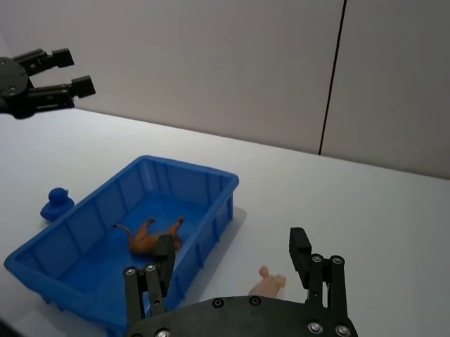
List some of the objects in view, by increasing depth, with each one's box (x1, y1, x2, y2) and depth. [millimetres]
- brown toy animal: [249, 266, 286, 298], 285 mm
- brown toy animal: [113, 217, 184, 256], 363 mm
- blue plastic bin: [4, 156, 238, 336], 367 mm
- blue rubber duck: [40, 187, 75, 222], 441 mm

